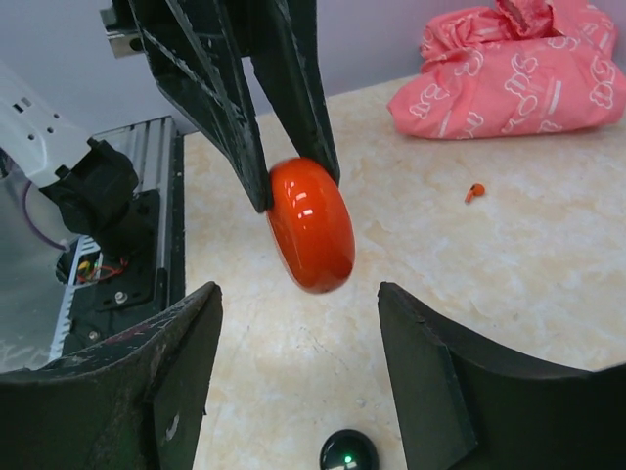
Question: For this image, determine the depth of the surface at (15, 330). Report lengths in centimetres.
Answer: 45.5

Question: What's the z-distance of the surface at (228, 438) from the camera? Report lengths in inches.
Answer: 13.7

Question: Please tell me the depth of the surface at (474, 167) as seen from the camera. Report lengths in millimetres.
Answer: 518

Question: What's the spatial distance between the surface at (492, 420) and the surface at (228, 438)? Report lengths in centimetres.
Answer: 34.3

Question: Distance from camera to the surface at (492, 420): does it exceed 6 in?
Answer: no

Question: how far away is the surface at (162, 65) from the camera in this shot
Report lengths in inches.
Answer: 5.9

